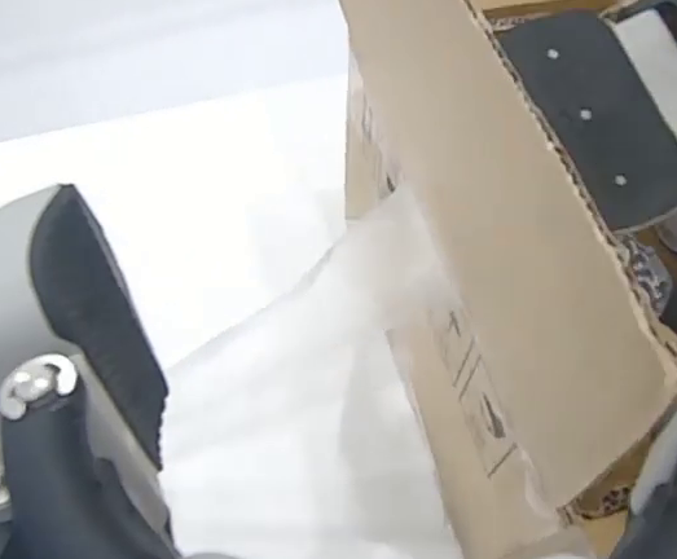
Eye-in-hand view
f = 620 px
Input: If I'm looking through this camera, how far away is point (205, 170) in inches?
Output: approximately 18.0 in
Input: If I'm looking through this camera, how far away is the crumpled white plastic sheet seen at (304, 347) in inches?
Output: approximately 15.3 in
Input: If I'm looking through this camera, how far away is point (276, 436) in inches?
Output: approximately 14.3 in
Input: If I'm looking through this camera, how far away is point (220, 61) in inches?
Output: approximately 55.0 in
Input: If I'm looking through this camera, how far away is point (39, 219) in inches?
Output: approximately 3.9 in
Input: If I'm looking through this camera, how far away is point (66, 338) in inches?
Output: approximately 3.5 in
